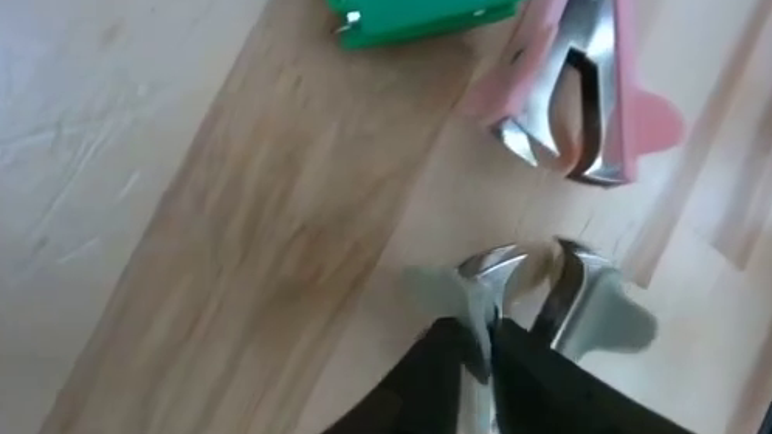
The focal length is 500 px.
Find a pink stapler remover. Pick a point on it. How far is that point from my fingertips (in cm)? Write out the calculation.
Where the fingertips would meet: at (477, 339), depth ~ 11.0 cm
Pink stapler remover: at (577, 22), depth ~ 11.3 cm
Ahead = object depth - fingertip depth = 11.3 - 11.0 = 0.3 cm
Right of the fingertips ~ 2.3 cm
Down from the fingertips ~ -7.1 cm
Distance = sqrt(ahead**2 + right**2 + down**2) = sqrt(0.3**2 + 2.3**2 + (-7.1)**2) = 7.5 cm
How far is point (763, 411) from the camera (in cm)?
20.7
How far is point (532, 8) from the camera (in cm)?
11.5
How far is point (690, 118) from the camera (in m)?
0.157
